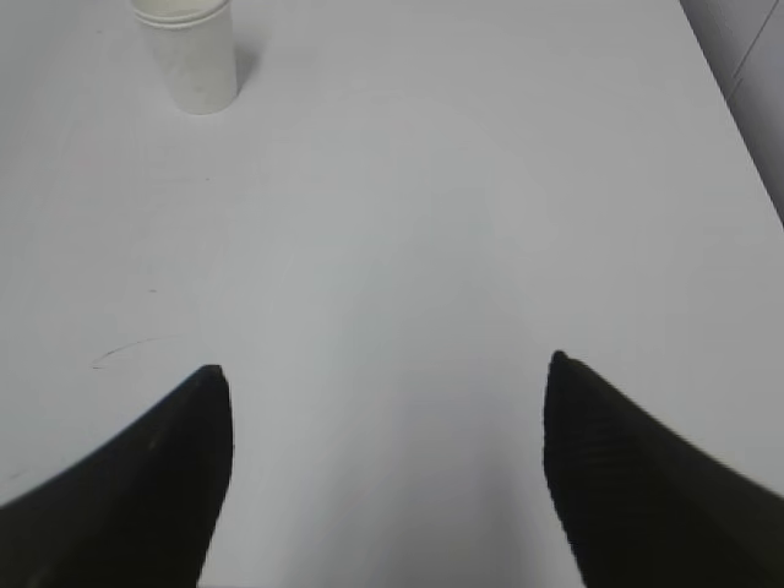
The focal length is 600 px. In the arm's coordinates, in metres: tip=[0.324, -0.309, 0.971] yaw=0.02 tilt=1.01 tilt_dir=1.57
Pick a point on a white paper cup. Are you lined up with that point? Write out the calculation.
White paper cup: pixel (189, 36)
Spot straight below the gripper: (369, 556)
Error right in the image ≈ -0.126 m
Error up in the image ≈ 0.327 m
Image right, in the arm's axes = (cos(yaw), sin(yaw)) = (cos(0.02), sin(0.02)) = (1.000, 0.020)
Image up, in the arm's axes = (-sin(yaw), cos(yaw)) = (-0.020, 1.000)
Move = error right * image right + error up * image up = -0.126 * (1.000, 0.020) + 0.327 * (-0.020, 1.000) = (-0.133, 0.324) m
New position = tip + move = (0.324, -0.309) + (-0.133, 0.324) = (0.191, 0.015) m
Length of the move = sqrt((-0.133)^2 + 0.324^2) = 0.350 m
Lined up (within 0.02 m)? 0.350 >= 0.02, so no
